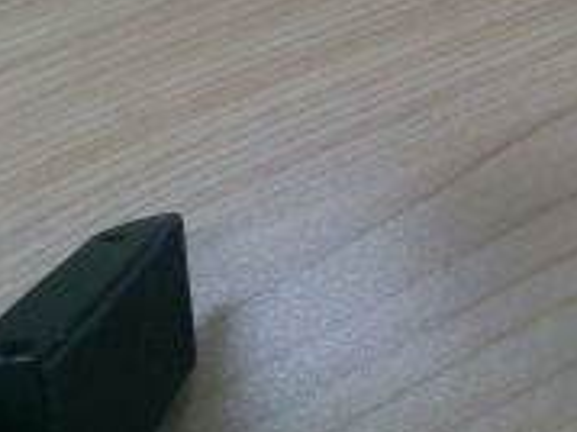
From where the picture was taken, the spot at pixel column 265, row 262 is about 112 millimeters away.
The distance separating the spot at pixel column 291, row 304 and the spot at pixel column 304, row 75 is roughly 44 millimeters.
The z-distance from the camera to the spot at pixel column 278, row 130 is 123 millimeters.
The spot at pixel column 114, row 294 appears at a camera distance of 74 millimeters.
